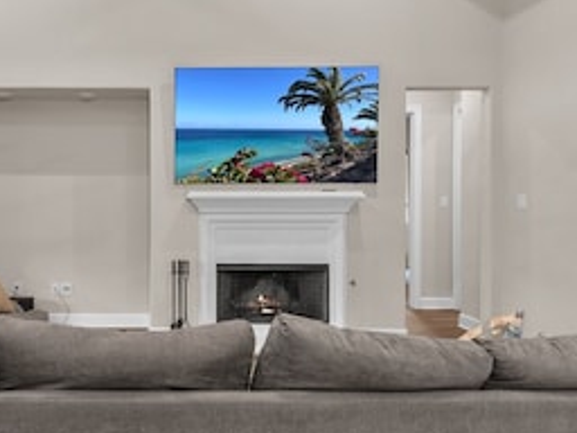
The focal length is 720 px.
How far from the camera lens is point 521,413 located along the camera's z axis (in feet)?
6.51

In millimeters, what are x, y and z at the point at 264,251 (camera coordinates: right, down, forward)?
(-221, 291, 6022)

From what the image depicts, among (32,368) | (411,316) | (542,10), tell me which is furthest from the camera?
(411,316)

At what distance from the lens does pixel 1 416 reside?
1718mm

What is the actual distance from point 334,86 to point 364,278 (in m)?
1.61

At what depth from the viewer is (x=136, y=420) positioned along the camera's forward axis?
1792 mm

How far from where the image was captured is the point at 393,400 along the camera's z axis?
193cm

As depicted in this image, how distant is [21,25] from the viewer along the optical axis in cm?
564

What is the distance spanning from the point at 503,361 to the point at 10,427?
1.29m

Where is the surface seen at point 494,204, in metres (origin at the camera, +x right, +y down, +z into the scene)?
(1.67, -0.10, 6.42)

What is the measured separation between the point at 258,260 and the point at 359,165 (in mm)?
1160

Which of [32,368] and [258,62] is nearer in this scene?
[32,368]

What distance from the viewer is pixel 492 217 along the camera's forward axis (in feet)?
21.1

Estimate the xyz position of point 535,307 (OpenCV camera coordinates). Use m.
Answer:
(1.78, 0.68, 5.78)

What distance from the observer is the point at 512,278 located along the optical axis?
614cm

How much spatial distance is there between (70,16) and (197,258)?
2.26m

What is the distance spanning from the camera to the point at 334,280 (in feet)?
20.1

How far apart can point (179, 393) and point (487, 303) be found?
4986mm

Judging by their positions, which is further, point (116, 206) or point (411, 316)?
point (411, 316)

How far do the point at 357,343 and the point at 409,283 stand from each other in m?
6.63

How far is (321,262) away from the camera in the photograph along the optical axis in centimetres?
608

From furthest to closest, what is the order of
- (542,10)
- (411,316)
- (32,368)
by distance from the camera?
(411,316)
(542,10)
(32,368)
